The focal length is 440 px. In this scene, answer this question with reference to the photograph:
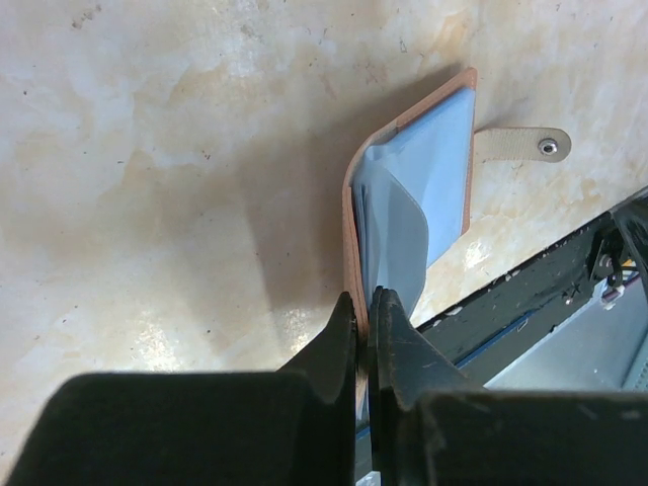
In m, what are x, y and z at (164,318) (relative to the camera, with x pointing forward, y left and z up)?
(0.180, 0.062, -0.030)

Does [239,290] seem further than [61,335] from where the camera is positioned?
Yes

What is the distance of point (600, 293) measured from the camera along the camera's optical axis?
0.462 metres

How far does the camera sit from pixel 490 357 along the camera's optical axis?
365 millimetres

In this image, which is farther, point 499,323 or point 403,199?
point 499,323

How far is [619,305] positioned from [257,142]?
56.1 cm

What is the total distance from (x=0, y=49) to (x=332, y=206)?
0.401 feet

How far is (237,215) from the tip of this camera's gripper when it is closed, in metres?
0.064

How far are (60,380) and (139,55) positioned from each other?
0.388 ft

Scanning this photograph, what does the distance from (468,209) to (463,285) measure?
0.223ft

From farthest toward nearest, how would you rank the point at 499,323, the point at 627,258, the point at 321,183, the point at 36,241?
1. the point at 627,258
2. the point at 499,323
3. the point at 321,183
4. the point at 36,241

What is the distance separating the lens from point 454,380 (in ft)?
0.254

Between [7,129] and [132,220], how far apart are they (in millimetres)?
42

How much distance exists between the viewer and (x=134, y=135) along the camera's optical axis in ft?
0.468

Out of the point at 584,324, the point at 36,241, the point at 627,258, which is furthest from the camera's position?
the point at 584,324

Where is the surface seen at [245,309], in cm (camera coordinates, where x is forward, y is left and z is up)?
(20.1, 3.4, -3.0)

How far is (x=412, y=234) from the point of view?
0.167 meters

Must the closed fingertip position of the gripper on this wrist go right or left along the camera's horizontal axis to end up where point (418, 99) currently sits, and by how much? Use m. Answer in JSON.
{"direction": "right", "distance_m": 0.027}

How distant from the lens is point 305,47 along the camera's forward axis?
0.519 ft

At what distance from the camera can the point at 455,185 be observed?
21.7 centimetres

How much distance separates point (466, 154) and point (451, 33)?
56 millimetres

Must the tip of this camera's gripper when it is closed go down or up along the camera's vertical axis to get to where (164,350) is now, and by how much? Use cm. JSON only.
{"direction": "down", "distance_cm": 2.5}

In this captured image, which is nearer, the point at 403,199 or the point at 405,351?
the point at 405,351

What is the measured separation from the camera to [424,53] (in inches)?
7.35

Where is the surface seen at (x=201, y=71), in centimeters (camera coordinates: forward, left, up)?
(14.4, 3.9, 5.5)

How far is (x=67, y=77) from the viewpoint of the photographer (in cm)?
12.7

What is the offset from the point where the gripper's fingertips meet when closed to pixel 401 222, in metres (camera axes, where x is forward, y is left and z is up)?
(0.017, -0.013, 0.027)
